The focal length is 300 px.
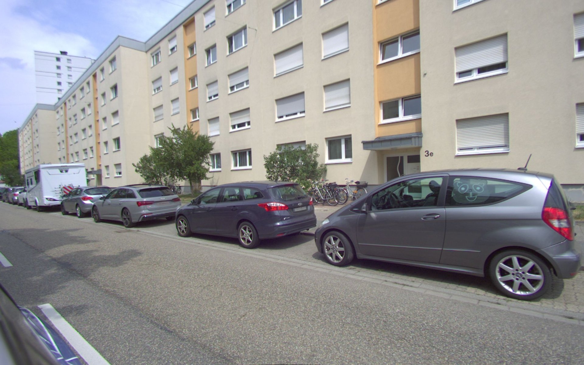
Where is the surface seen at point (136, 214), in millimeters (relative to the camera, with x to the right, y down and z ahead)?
(-5185, 1104, 10429)

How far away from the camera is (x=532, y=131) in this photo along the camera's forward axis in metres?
10.3

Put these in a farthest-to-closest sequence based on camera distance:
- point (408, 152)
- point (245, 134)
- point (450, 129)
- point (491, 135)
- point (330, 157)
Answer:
point (245, 134) > point (330, 157) > point (408, 152) > point (450, 129) > point (491, 135)

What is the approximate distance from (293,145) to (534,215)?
15047 mm

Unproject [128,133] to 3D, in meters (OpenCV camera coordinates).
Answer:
(-16.45, -4.86, 31.40)

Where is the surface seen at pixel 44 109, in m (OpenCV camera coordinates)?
(-44.88, -13.01, 55.97)

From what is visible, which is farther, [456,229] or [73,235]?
[73,235]

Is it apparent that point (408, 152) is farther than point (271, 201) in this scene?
Yes

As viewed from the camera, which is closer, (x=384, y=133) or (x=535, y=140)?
(x=535, y=140)

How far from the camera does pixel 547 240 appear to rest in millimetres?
3432

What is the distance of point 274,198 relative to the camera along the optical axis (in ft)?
21.4

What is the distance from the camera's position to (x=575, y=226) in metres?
3.44

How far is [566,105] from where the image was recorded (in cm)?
970

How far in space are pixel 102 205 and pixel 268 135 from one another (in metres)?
10.4

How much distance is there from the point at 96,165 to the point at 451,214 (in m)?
43.7

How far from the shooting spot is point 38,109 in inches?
2180

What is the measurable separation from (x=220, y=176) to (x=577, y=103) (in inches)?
794

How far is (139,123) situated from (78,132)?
1930 centimetres

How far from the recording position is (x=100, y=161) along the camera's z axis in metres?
37.0

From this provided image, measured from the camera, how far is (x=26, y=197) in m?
21.3

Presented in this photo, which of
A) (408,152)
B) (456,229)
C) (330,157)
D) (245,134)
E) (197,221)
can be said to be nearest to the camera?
(456,229)

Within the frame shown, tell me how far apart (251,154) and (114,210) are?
1148 centimetres

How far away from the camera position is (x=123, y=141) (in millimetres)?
31098
